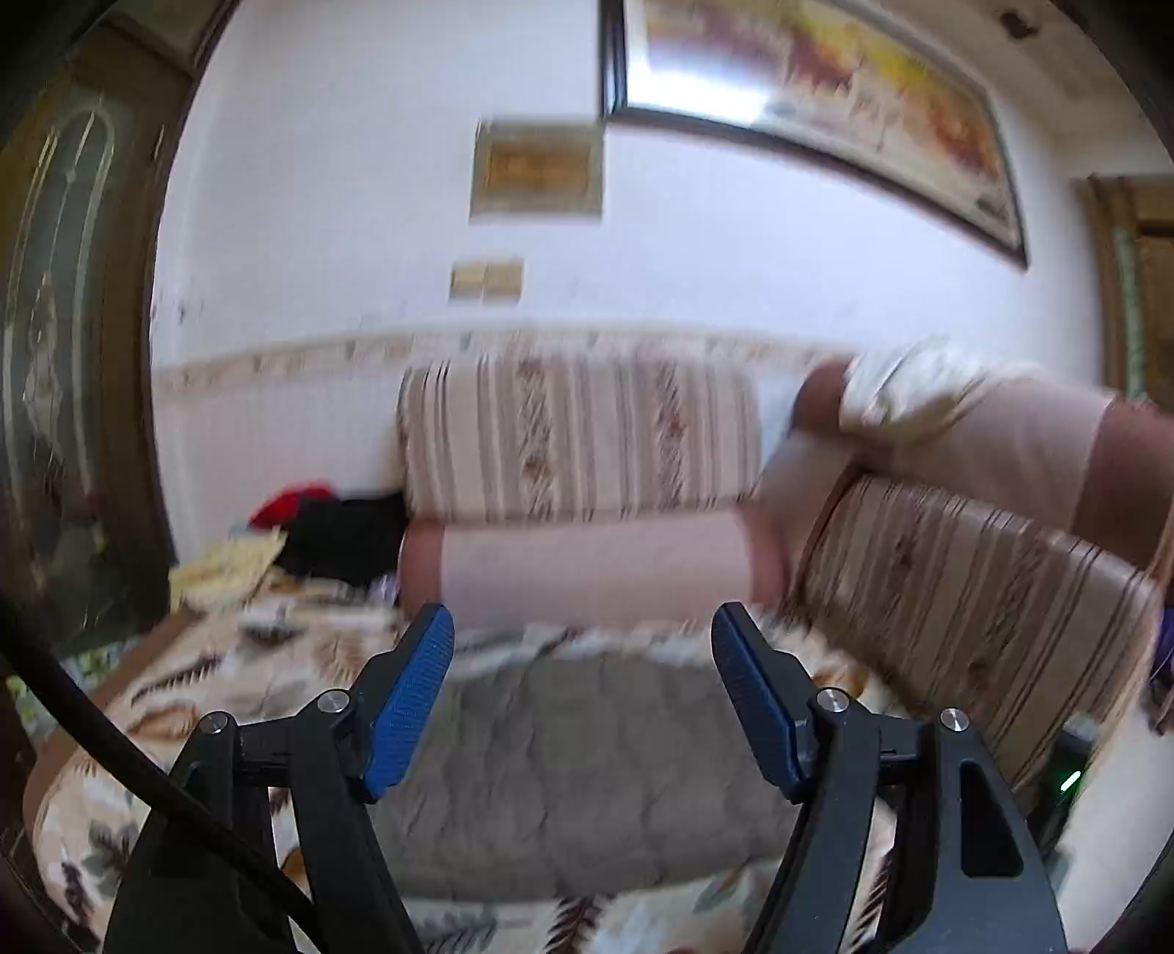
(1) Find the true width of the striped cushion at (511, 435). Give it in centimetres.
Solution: 33.0 cm
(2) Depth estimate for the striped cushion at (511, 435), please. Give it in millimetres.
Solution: 865 mm
